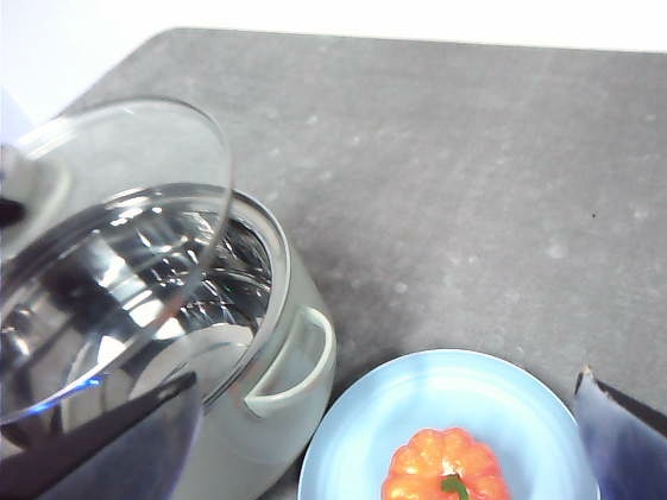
Would the gripper's fingertips need to travel 0.16 meters or less in a straight line to reach the orange pumpkin? Answer: No
Would the blue plate seen at [477, 392] remain out of reach after the fingertips travel 0.5 meters straight toward it? Answer: No
